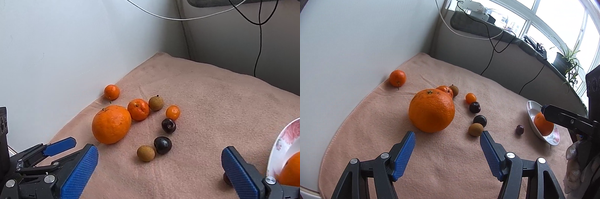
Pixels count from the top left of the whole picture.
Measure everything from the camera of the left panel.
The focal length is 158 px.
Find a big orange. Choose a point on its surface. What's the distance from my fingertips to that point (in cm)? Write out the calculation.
Where the fingertips would meet: pixel (159, 146), depth ≈ 12.9 cm
Big orange: pixel (111, 124), depth ≈ 24.3 cm
Ahead = object depth - fingertip depth = 24.3 - 12.9 = 11.4 cm
Right of the fingertips ≈ -7.6 cm
Down from the fingertips ≈ -0.2 cm
Total distance = √(ahead² + right² + down²) = √(11.4² + (-7.6)² + (-0.2)²) = 13.7 cm
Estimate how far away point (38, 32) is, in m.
0.22
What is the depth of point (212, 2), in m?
0.36
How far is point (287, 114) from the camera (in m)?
0.20
